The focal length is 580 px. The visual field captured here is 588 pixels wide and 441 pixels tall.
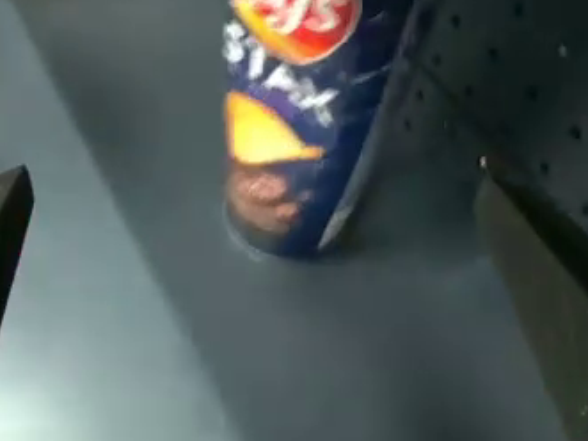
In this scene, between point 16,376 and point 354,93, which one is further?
point 16,376

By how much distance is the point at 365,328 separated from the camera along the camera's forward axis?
304 millimetres

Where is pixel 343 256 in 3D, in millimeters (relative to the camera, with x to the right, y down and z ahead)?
(25, 19, 322)

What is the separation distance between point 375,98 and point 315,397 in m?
0.144

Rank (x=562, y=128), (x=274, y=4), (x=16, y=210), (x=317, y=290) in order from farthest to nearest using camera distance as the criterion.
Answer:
(x=317, y=290) → (x=562, y=128) → (x=274, y=4) → (x=16, y=210)

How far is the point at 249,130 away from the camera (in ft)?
0.818

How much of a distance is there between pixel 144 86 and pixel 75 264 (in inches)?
5.11

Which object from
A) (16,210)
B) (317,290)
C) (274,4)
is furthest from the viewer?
(317,290)

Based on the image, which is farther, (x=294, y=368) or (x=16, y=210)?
(x=294, y=368)

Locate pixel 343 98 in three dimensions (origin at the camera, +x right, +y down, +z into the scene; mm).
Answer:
(18, -45, 220)

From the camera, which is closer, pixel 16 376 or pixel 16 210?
pixel 16 210

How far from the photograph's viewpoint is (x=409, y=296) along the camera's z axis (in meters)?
0.316

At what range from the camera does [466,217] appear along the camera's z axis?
1.116 feet

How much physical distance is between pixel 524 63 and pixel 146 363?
0.714 ft

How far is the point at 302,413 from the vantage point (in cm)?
27.9

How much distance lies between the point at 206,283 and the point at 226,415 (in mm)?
67

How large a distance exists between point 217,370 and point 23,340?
9.7 centimetres

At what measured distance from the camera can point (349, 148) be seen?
24.5cm

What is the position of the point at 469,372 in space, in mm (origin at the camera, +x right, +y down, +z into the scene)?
(84, 74, 300)

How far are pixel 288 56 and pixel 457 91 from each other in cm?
12.6

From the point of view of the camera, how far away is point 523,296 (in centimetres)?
11.1

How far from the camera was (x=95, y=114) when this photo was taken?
13.67 inches

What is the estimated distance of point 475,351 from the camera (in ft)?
1.003
